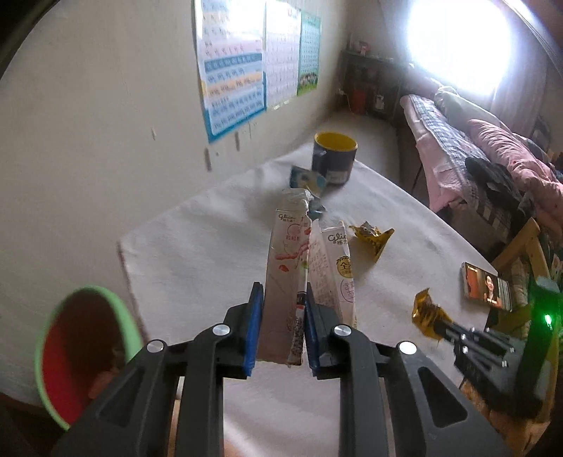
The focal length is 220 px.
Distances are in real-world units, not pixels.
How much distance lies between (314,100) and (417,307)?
1.596 metres

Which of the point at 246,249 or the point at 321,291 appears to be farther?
the point at 246,249

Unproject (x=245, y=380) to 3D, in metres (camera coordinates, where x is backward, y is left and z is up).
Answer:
(-0.197, 0.040, -0.158)

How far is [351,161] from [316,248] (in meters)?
0.302

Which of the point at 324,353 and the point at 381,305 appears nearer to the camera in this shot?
the point at 324,353

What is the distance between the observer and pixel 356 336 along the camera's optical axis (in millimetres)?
73

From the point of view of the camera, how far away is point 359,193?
15.78 inches

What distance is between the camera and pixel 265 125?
915 mm

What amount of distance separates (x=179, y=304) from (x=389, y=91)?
257.9 cm

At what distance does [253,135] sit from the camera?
0.859 m

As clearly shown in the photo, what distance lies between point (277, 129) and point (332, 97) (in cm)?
119.2

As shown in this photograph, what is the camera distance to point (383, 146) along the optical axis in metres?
1.507

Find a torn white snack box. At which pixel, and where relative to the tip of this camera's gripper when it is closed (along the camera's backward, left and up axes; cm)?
(288, 267), offset (2.0, -0.4, 1.9)

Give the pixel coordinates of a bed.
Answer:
(485,158)

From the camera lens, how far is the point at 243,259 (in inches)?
11.85

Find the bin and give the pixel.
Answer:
(81, 355)

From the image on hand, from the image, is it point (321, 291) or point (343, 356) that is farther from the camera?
point (321, 291)

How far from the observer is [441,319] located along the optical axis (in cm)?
18.7

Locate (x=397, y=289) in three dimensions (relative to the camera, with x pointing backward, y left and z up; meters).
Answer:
(-0.271, -0.164, -0.075)

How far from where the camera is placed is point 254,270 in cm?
29.1
